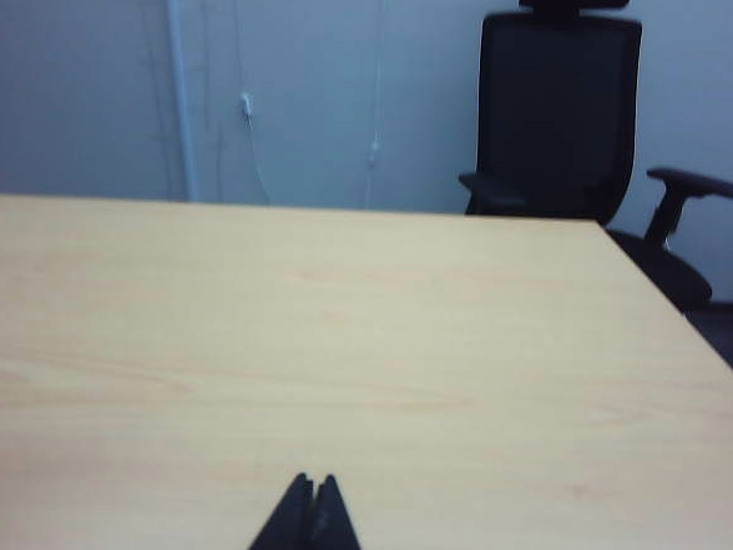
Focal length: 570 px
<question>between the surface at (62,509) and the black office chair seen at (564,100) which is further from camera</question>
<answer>the black office chair seen at (564,100)</answer>
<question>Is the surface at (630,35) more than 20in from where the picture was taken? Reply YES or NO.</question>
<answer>YES</answer>
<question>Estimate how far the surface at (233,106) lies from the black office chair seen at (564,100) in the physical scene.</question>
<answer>About 99.7cm apart.</answer>
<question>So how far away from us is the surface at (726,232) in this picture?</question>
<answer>It's about 196.5cm away.</answer>
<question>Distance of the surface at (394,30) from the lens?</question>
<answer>Depth: 170.3cm.</answer>
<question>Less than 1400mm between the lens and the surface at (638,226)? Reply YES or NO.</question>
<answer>NO</answer>
